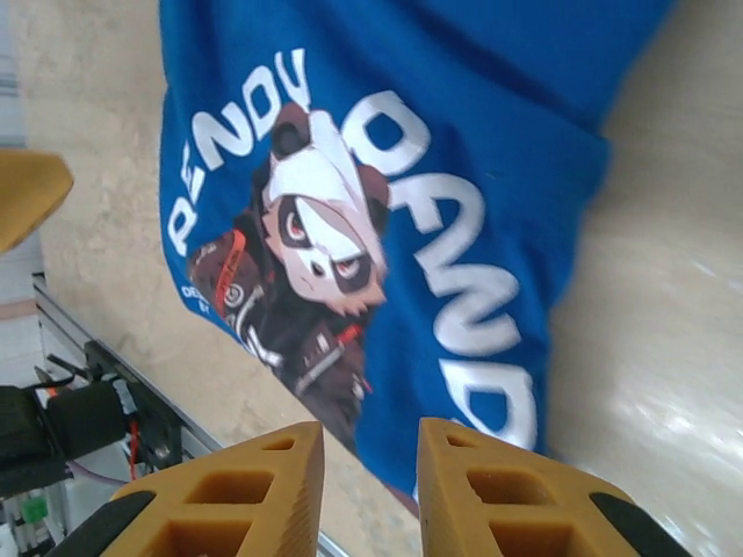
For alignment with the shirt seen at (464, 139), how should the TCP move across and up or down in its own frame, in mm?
right: 26 mm; up: 48 mm
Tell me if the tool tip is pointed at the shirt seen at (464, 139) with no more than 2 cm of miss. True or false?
false
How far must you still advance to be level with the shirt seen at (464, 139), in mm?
66 mm
